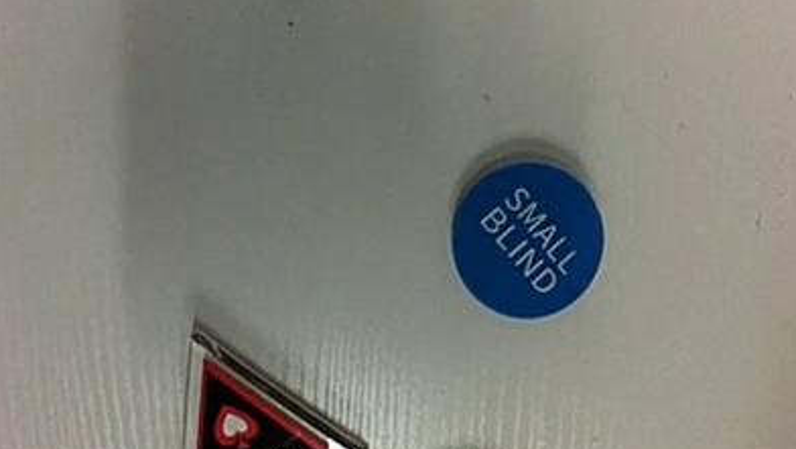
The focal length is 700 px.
Tell me the width of the blue button in the real world. Report lengths in metres.
0.050 m, roughly.
